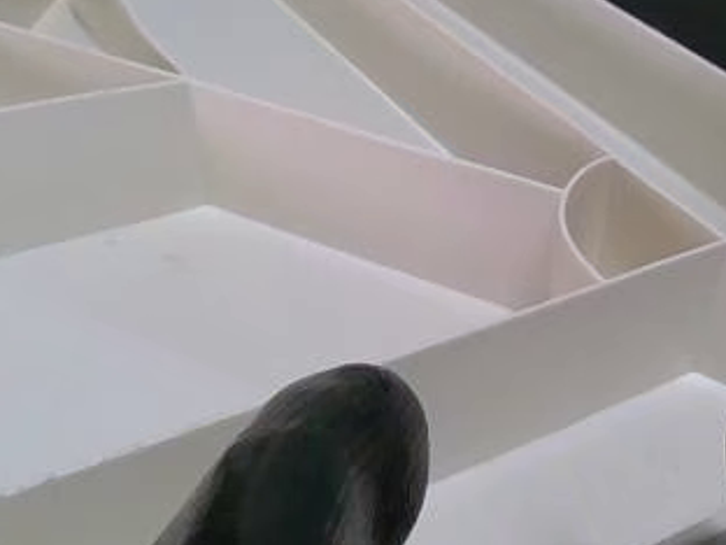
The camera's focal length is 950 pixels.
What's the distance to the spot at pixel (266, 327) from the camera position?
=> 18.4 cm.
What is the range offset of the spot at pixel (517, 217) behind the spot at pixel (396, 425)?
=> 7.7 cm.
Please verify whether the lens is less than 20 cm from the spot at pixel (147, 446). Yes or no?
=> Yes.
How do the spot at pixel (40, 534) and the spot at pixel (138, 59) compare, which is closer to the camera?
=> The spot at pixel (40, 534).
Depth of the spot at pixel (382, 376) from the viewer?
=> 9.9 cm.
Compute the norm of the vector from the spot at pixel (517, 217) to the spot at pixel (396, 425).
=> 8.5 cm.
